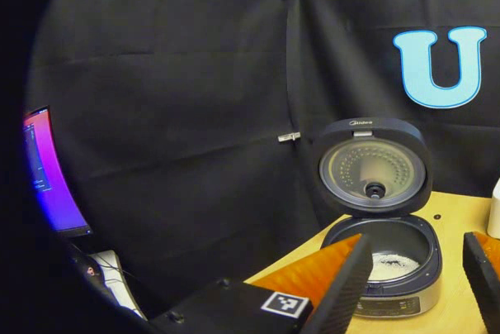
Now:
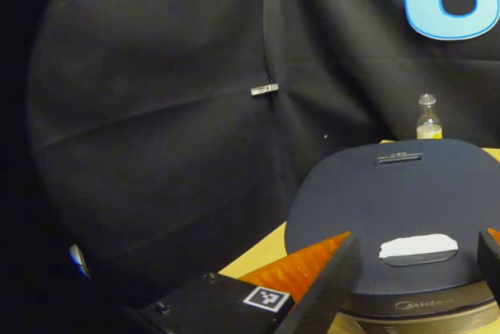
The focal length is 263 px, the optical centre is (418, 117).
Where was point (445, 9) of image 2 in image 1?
[435, 82]
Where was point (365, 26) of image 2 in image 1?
[371, 90]
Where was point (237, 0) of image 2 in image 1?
[263, 60]
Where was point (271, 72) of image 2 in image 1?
[294, 122]
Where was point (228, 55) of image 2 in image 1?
[258, 109]
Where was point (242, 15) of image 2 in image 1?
[269, 73]
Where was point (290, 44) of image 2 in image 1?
[309, 99]
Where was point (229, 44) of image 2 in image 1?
[259, 99]
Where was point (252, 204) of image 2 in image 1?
[276, 227]
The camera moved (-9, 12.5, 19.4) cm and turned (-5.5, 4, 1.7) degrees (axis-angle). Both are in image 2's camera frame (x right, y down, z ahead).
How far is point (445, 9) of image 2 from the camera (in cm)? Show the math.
Same point in image 1: (435, 82)
Lens distortion: too large to triangulate
Estimated depth: about 71.1 cm
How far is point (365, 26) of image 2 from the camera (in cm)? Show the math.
Same point in image 1: (371, 90)
Lens distortion: too large to triangulate
Estimated depth: about 78.3 cm
